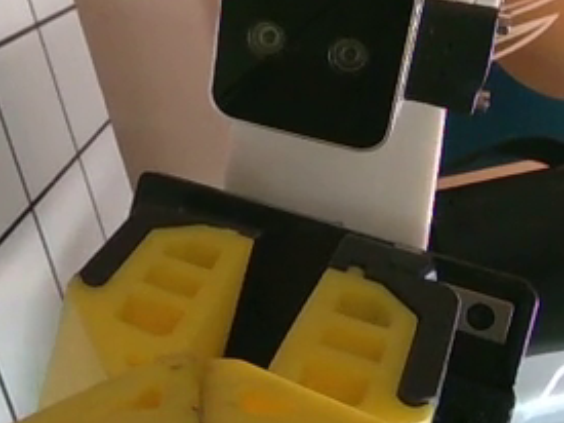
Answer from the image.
Relative to the camera, the spot at (286, 323) sits at a depth of 0.184m.
Looking through the camera, the spot at (29, 109) is about 0.518m away.
Between the spot at (85, 191) and the spot at (165, 95), the object deeper in the scene is the spot at (165, 95).
